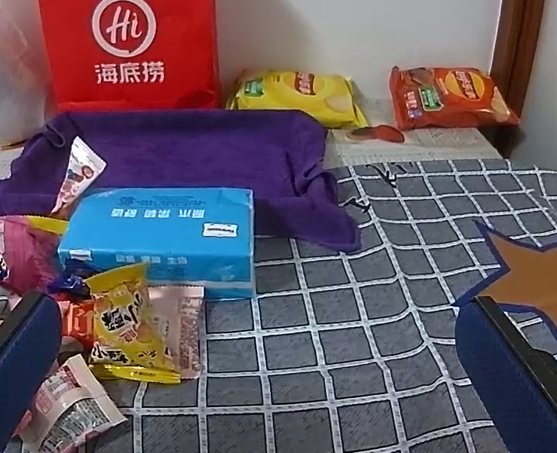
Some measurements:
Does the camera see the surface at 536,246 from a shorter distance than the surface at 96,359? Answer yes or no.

No.

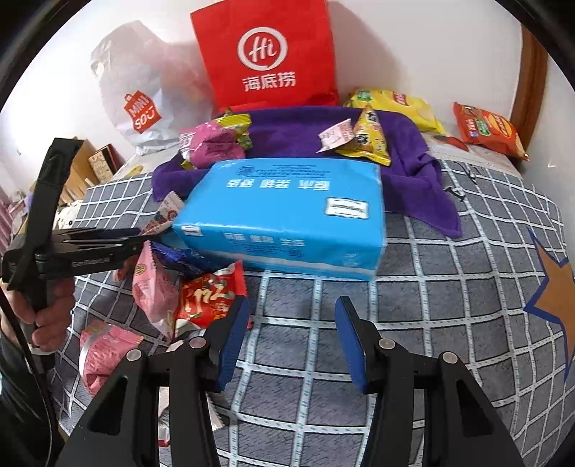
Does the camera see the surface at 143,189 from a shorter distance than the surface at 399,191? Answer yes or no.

No.

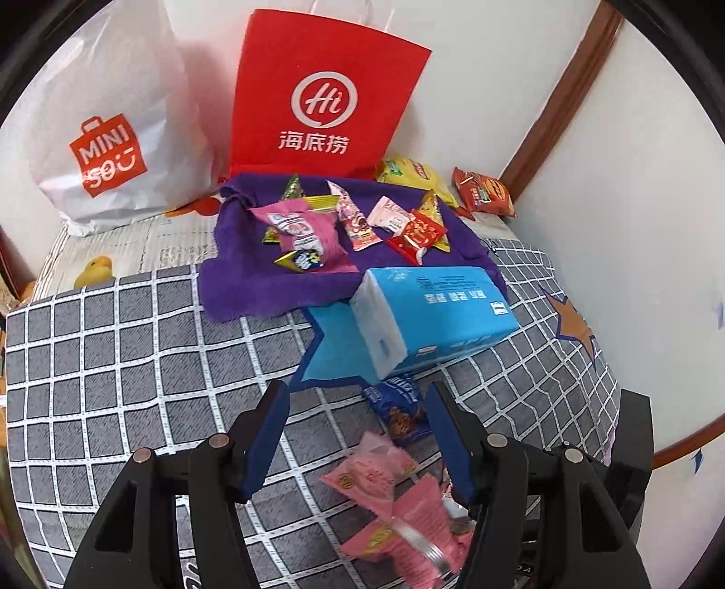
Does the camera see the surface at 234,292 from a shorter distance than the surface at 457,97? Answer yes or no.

Yes.

